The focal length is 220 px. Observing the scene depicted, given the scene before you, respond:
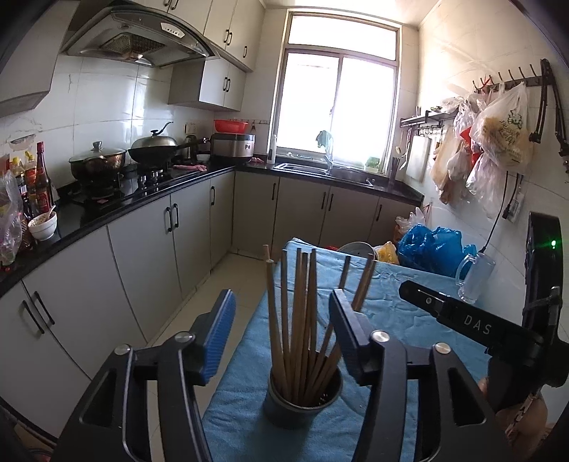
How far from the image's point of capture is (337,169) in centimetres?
160.0

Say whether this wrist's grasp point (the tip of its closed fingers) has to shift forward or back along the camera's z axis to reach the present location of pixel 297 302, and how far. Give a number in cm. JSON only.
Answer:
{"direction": "forward", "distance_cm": 9.2}

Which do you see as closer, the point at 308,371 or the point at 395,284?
the point at 308,371

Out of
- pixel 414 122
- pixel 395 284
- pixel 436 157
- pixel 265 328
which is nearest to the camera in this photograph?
pixel 265 328

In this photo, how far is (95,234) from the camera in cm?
53.2

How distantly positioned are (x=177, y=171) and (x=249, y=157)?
0.615 m

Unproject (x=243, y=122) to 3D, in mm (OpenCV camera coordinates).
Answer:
(-356, -1042, 1764)

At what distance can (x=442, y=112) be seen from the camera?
0.840 m

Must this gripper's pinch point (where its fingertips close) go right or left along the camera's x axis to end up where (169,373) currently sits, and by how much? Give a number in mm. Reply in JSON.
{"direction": "left", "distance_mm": 40}

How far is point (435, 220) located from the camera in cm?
111.9

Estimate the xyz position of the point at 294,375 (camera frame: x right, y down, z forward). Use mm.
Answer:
(14, 163, 221)

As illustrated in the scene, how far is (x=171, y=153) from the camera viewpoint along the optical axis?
1.049 meters

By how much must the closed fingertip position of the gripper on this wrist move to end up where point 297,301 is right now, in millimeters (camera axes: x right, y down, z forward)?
(16, 33, 92)

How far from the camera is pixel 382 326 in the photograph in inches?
16.01

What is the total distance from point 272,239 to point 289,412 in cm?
161.8

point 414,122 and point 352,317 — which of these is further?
point 414,122

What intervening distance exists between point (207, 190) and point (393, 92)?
192.0 centimetres

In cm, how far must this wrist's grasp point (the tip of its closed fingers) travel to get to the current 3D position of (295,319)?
10.7

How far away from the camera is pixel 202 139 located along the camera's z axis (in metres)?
1.003

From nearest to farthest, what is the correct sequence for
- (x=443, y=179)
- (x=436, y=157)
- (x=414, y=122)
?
(x=443, y=179)
(x=436, y=157)
(x=414, y=122)

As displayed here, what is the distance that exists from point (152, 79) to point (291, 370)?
1.730 meters

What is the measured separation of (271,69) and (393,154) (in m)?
1.412

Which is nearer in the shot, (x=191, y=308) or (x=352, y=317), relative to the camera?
(x=352, y=317)

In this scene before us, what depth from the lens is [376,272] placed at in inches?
23.61

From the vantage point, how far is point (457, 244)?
0.676 meters

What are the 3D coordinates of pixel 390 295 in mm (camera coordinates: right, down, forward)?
(279, 150, 502)

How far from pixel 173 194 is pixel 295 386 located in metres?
0.989
